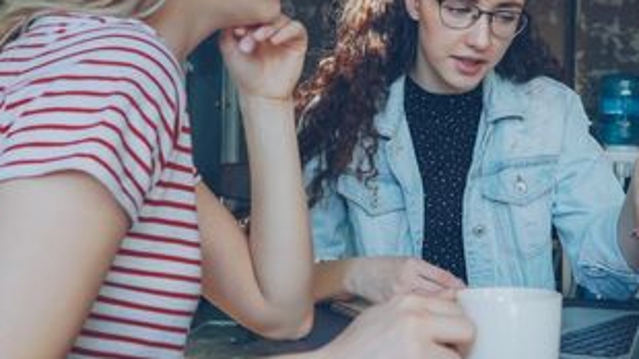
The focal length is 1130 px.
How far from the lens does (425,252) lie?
204 centimetres

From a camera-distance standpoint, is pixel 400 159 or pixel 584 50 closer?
pixel 400 159

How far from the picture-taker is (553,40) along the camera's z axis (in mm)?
6402

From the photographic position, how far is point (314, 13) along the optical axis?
6579 millimetres

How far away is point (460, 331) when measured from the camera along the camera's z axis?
2.85 ft

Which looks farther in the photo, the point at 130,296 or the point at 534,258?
the point at 534,258

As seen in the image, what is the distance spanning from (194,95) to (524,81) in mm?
3773

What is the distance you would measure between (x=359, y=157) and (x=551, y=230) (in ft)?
1.25

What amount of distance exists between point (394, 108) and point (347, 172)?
168 millimetres

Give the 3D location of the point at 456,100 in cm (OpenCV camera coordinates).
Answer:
(26, -15, 214)

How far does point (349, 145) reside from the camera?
203cm

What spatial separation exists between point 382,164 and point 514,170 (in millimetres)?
241

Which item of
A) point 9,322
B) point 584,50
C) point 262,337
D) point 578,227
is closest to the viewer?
point 9,322

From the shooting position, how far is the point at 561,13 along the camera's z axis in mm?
6410

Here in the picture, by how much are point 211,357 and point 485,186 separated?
2.07 feet

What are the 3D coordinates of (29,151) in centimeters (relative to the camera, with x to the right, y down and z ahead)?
(-20, -2, 80)

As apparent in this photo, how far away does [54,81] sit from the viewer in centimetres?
86

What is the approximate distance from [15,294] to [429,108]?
1.45 m

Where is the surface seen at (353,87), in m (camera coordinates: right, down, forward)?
(0.06, -0.17, 2.11)

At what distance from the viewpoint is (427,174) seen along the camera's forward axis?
2.08 m

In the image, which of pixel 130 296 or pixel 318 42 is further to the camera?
pixel 318 42

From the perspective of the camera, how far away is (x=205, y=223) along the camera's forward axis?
133 centimetres

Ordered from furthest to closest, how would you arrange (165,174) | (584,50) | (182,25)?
(584,50)
(182,25)
(165,174)
